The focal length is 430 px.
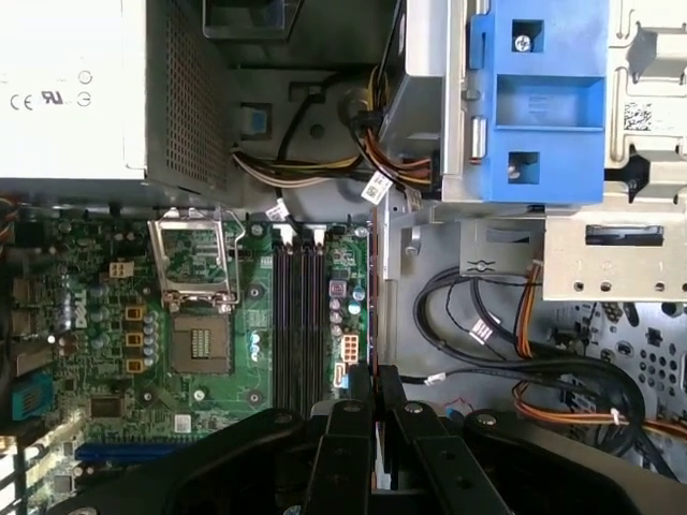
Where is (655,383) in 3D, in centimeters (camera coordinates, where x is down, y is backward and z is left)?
(6.6, -23.0, -17.0)

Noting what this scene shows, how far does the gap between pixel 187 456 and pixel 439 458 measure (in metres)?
0.054

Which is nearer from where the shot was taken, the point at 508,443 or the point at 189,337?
the point at 508,443

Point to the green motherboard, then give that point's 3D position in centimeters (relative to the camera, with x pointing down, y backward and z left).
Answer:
[97, 354], at (6.5, -29.5, 17.3)

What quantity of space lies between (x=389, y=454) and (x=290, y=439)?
3.5 cm

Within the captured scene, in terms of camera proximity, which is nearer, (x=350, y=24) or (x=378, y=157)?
(x=350, y=24)

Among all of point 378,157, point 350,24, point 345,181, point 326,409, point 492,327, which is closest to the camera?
point 326,409

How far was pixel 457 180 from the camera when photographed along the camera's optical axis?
0.150 metres

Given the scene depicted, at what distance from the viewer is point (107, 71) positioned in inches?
5.80

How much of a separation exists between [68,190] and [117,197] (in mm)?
36

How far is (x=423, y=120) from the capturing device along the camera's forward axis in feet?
0.672

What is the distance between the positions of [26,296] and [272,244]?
17.4 centimetres

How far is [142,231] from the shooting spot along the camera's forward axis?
0.289m

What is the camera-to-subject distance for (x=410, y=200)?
261 mm

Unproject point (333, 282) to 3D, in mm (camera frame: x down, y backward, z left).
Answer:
(14, -288, 8)

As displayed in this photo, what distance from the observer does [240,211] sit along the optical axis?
11.81 inches

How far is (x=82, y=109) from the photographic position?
0.485ft

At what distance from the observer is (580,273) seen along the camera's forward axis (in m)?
0.152
